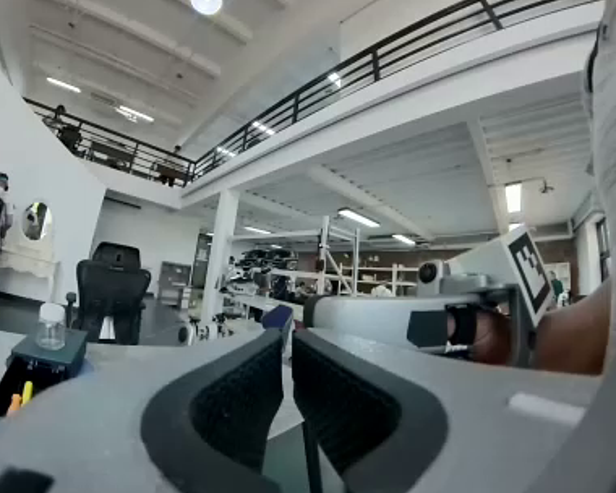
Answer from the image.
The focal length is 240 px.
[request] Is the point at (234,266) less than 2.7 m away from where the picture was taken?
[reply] Nope
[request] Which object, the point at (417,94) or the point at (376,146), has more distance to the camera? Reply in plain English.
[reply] In this photo, of the point at (417,94) and the point at (376,146), the more distant one is the point at (376,146).
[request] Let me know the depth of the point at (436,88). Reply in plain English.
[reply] The point at (436,88) lies at roughly 1.54 m from the camera.
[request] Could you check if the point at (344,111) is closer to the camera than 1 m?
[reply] Nope
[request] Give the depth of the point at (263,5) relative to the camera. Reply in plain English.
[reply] Along the camera's viewing axis, the point at (263,5) is 3.03 m out.
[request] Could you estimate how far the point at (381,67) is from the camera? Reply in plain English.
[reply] From the lens, the point at (381,67) is about 2.18 m away.
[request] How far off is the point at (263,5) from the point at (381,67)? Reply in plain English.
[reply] The distance from the point at (381,67) to the point at (263,5) is 2.93 m.
